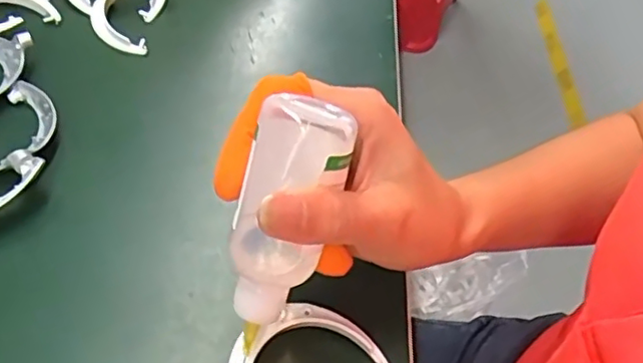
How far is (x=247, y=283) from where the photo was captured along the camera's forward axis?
23.1 centimetres

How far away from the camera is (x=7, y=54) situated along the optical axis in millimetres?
363

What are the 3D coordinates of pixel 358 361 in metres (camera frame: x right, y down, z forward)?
(0.016, 0.079, 0.273)

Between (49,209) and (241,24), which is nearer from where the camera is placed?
(49,209)

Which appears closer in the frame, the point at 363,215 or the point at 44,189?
the point at 363,215

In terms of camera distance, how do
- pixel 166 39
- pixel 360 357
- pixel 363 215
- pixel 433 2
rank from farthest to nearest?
1. pixel 433 2
2. pixel 166 39
3. pixel 360 357
4. pixel 363 215

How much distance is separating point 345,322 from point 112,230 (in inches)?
4.92

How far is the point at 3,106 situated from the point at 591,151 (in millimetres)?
341

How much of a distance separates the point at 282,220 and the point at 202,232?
0.118m

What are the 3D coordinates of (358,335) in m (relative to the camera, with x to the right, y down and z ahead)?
(0.016, 0.066, 0.267)

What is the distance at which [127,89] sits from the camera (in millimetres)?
366

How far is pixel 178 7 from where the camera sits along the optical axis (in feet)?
1.374

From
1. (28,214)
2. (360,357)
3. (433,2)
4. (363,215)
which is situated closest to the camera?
(363,215)

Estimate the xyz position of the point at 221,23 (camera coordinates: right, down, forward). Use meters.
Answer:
(-0.069, -0.109, 0.419)

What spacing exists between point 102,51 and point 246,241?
222 mm

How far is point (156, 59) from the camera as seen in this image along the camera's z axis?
386 mm

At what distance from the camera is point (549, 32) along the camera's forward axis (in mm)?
1729

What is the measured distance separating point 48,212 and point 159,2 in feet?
0.584

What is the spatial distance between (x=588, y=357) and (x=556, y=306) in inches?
11.37

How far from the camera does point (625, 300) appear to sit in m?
0.233

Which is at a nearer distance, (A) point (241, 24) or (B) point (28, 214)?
(B) point (28, 214)

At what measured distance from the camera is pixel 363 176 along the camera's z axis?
0.774ft

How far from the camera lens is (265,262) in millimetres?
230
